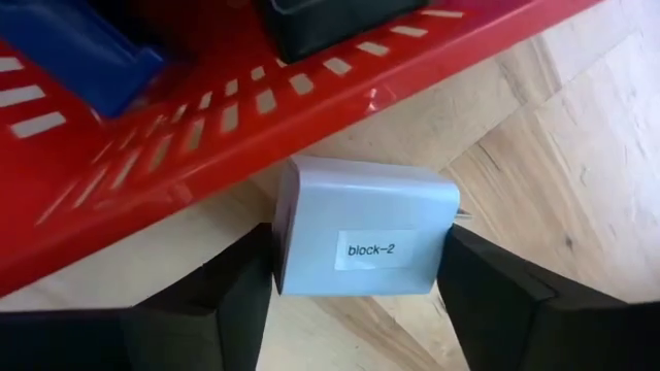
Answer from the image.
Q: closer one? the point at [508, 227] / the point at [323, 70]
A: the point at [323, 70]
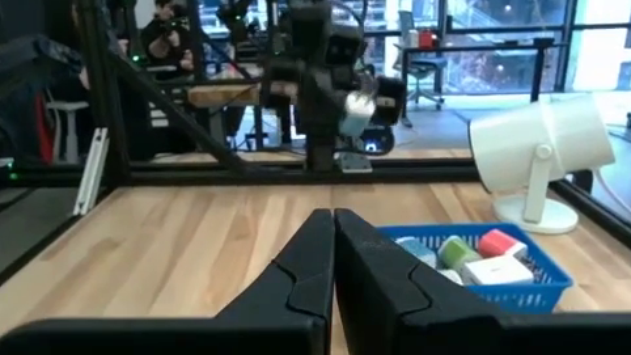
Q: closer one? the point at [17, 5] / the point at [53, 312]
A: the point at [53, 312]
